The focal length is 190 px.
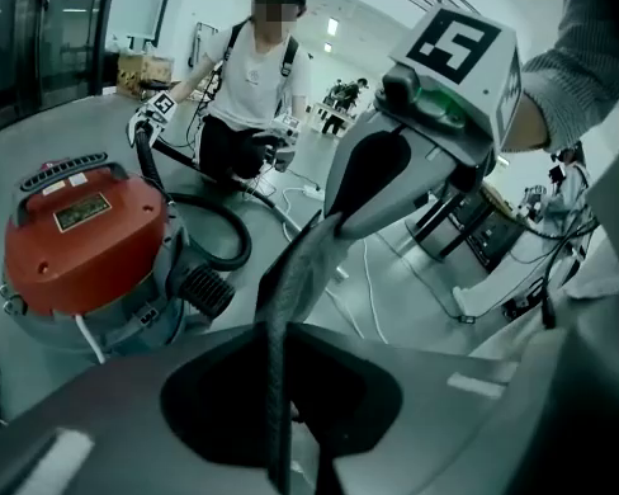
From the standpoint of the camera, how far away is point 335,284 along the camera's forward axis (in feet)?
2.88

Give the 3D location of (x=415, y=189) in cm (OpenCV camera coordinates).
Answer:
(7.5, -3.9, 12.6)

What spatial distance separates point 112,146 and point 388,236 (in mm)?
2034

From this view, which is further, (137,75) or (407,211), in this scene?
(137,75)

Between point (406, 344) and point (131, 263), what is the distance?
1067mm

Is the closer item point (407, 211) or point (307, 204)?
point (407, 211)

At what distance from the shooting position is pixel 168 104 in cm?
41.3

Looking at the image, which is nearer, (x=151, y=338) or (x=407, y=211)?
(x=407, y=211)

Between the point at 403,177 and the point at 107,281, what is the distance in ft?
0.89

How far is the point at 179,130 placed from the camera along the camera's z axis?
116.3cm

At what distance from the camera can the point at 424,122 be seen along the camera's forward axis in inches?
4.78

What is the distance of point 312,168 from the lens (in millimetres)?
1762

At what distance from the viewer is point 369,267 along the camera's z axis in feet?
3.58

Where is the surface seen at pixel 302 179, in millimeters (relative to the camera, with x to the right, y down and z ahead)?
(-46, -540, 1468)

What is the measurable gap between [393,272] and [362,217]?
45.71 inches

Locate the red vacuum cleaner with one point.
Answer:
[81,246]

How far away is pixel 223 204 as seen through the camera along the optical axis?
2.824 feet

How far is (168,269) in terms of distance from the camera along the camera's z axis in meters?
0.18
